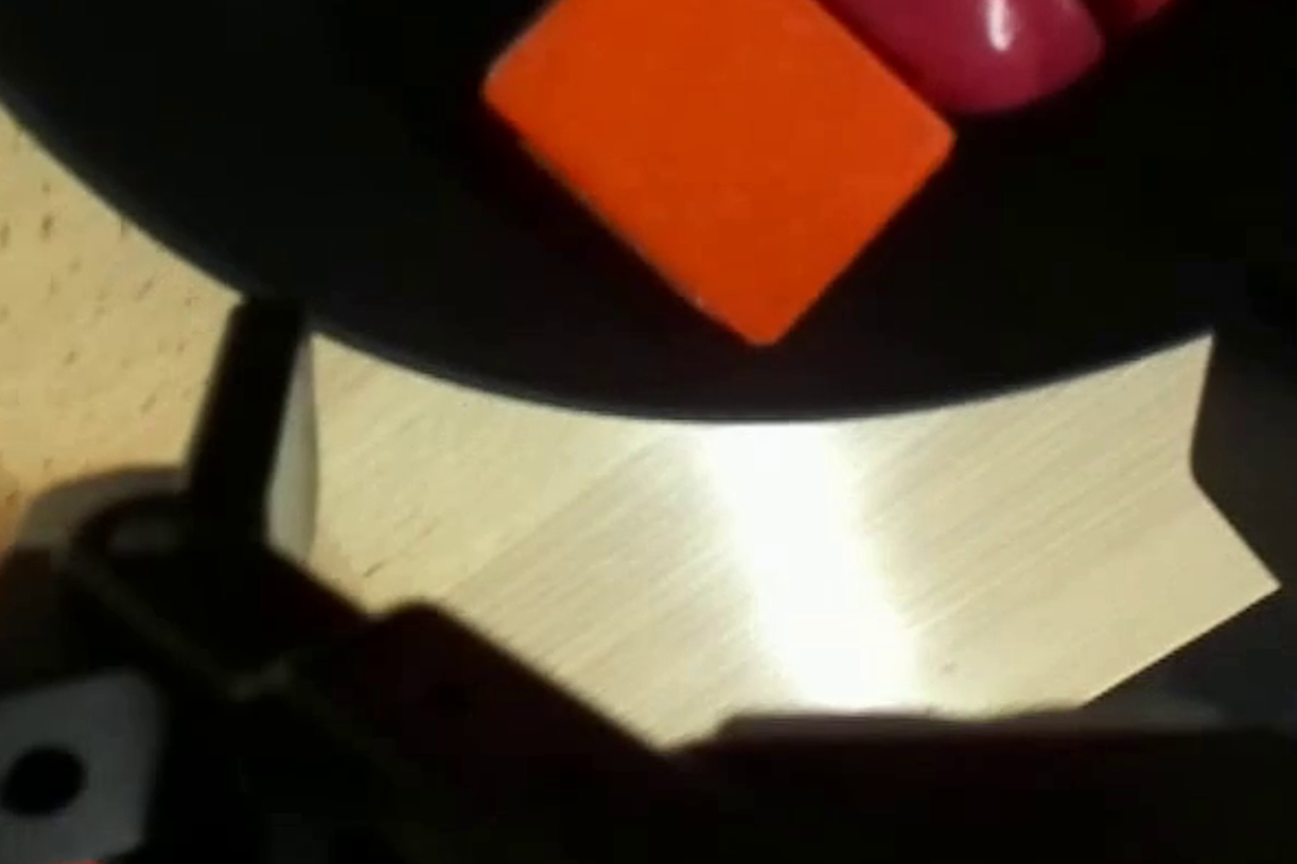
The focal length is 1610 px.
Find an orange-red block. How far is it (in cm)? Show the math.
Location: (728, 128)
Edge pixels: (611, 229), (819, 5)
Span in the image = sqrt((819 - 611)**2 + (229 - 5)**2) = 306 px
Physical span ~ 2.8 cm
Depth = focal length * physical span / span in the image = 1610 * 2.8 / 306 = 14.7 cm
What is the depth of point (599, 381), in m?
0.156
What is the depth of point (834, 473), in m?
0.263
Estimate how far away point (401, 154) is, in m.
0.164
